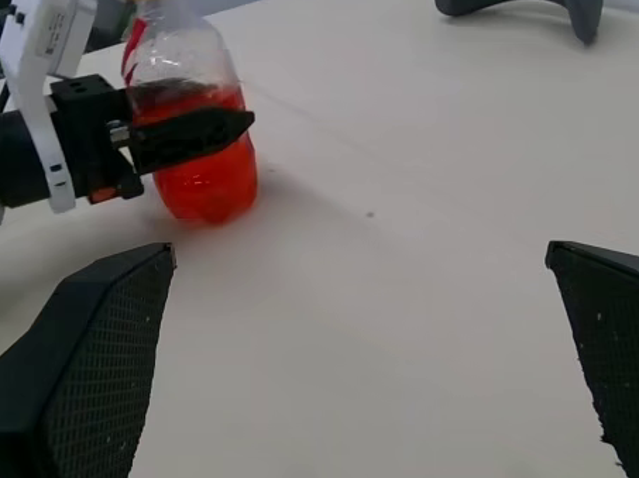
Query: What's the distance to the bottle at pixel <175, 54> from the camera position? Use a full sentence.
Result: The bottle at pixel <175, 54> appears at a camera distance of 29.0 centimeters.
Query: What's the camera's distance to the red drink at pixel <208, 182>? Use a full sentence.
Result: Measured from the camera, the red drink at pixel <208, 182> is 33.1 centimeters away.
Query: How far does pixel <161, 130> lie from the point of view of this shot? Use a full sentence.
Result: Pixel <161, 130> sits 29.5 centimeters from the camera.
